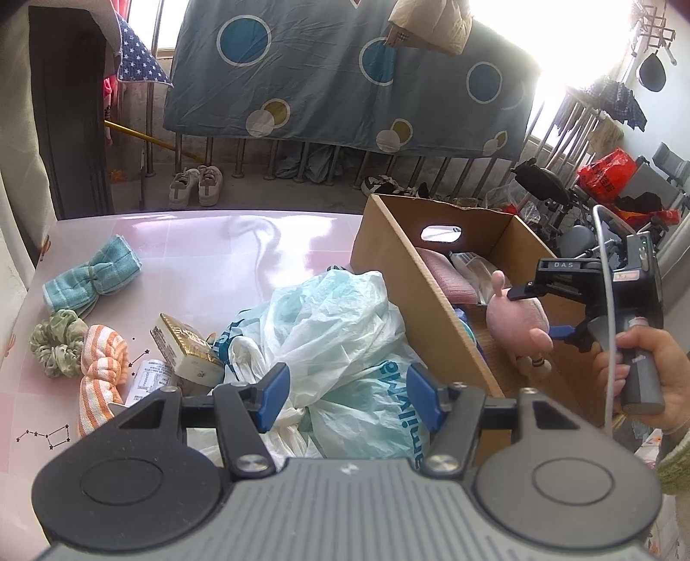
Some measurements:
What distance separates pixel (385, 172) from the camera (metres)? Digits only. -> 1.559
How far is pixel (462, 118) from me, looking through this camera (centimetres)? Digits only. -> 133.9
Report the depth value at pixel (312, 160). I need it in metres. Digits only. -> 1.436
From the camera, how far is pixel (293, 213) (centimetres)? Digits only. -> 52.6
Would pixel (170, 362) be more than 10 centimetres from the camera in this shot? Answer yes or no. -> Yes.
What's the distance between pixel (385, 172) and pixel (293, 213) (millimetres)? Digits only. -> 1175
